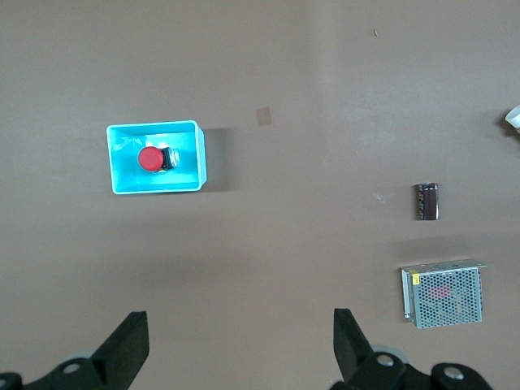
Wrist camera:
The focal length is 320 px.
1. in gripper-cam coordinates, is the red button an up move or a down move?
Up.
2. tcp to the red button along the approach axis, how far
Approximately 330 mm.
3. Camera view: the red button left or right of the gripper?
Left.
